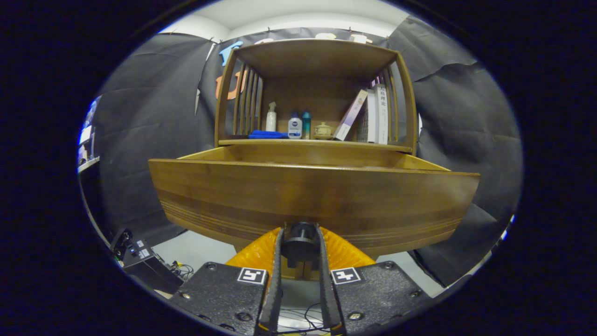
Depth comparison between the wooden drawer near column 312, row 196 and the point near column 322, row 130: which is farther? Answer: The point near column 322, row 130.
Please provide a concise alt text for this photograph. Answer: A robotic gripper in front of a wooden piece of furniture with toiletries on its shelf and black fabric hanging on both sides.
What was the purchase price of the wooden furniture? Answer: The photo does not show its price.
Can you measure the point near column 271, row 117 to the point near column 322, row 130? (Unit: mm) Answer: 241 millimetres.
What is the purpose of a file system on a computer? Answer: A file system organises how data is stored, named and retrieved on a storage device.
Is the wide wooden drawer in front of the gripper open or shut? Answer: It is open.
